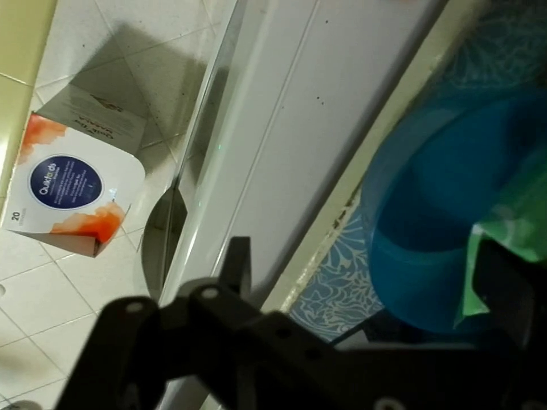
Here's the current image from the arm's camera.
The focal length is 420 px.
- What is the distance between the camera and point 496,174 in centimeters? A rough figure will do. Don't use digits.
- seventeen centimetres
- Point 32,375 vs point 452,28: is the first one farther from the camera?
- yes
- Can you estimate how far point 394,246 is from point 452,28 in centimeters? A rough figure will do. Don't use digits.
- ten centimetres
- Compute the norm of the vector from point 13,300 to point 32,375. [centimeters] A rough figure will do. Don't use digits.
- sixteen centimetres
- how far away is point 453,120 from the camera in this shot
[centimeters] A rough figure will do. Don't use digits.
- sixteen centimetres
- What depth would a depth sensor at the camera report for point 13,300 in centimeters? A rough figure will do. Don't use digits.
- sixty-two centimetres
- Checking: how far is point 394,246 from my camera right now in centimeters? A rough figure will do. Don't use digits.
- eighteen centimetres
